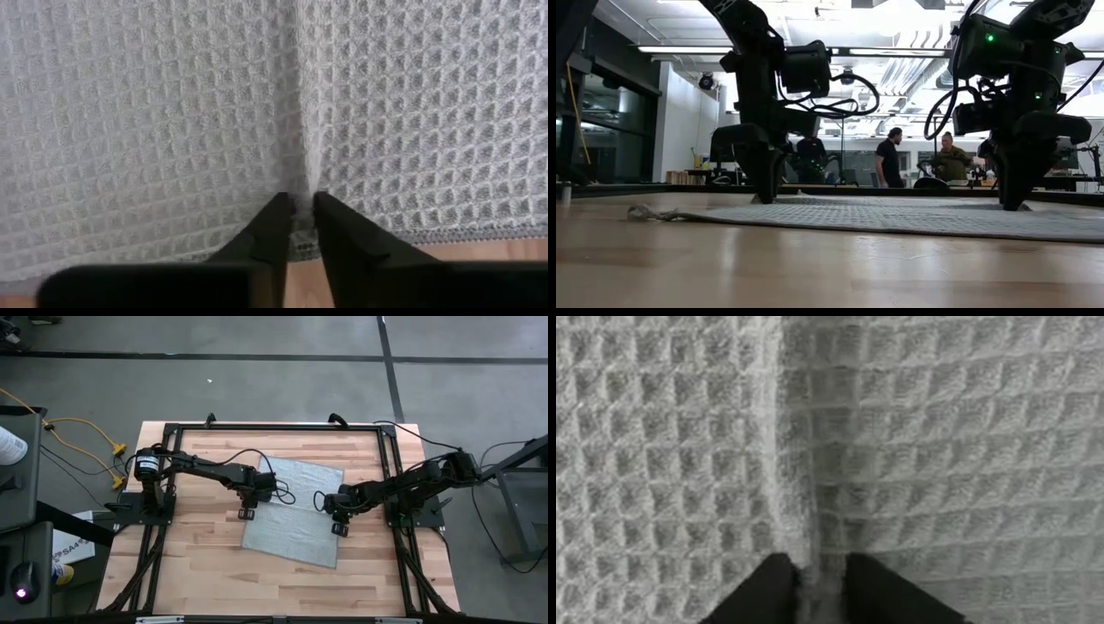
> How long would a straight line from the weave near 584,417 to pixel 990,484 be?
A) 7.3 inches
B) 3.4 inches
B
> Say the depth of the weave near 584,417.
A) 2.2 inches
B) 4.0 inches
B
> How far from the camera would you say pixel 624,435 is?
A) 16.6 inches
B) 8.2 inches
C) 33.3 inches
D) 4.1 inches
D
> Estimate the distance from the camera to pixel 682,488.
A) 6.2 inches
B) 4.2 inches
B
> I'd like to know the distance between pixel 976,610 and pixel 686,440.
A) 1.6 inches
B) 2.9 inches
B
> Depth reading at pixel 747,370?
A) 2.6 inches
B) 6.3 inches
C) 9.9 inches
D) 4.1 inches
D
